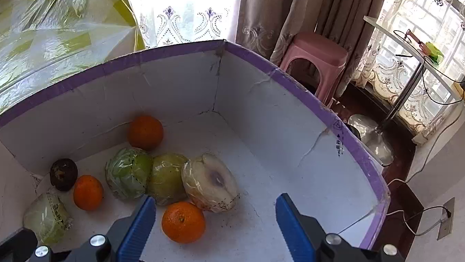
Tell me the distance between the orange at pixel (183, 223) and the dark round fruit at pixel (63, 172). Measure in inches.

My estimate is 6.2 inches.

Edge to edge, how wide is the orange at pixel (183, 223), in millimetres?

roughly 40 millimetres

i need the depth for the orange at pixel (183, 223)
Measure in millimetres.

Estimated at 177 millimetres.

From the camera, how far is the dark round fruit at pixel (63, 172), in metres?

That's 0.201 metres.

